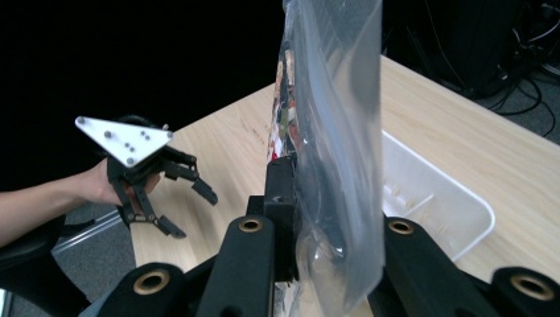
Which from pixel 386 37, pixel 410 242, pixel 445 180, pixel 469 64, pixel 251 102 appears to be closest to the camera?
pixel 410 242

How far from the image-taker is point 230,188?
0.475 metres

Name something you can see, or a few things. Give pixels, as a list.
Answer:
- bag [337,165]

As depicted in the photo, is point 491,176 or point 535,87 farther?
point 535,87

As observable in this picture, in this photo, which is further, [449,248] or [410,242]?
[449,248]

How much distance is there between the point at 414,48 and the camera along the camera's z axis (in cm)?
140.5

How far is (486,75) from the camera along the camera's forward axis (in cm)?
128.7

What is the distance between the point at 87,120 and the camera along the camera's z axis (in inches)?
11.36

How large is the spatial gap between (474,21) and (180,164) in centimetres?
137.6

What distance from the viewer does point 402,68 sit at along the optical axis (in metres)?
0.596

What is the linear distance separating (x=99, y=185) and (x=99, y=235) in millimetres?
1127

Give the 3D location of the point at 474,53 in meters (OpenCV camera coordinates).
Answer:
(0.864, -0.464, 1.261)

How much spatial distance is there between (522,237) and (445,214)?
0.100 metres

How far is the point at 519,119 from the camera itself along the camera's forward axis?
1.285 m

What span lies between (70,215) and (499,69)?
6.975 feet

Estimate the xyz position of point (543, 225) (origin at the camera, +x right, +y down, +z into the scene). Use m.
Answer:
(0.315, 0.080, 0.340)

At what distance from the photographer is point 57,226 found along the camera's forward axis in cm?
45.4

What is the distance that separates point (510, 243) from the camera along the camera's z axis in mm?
334
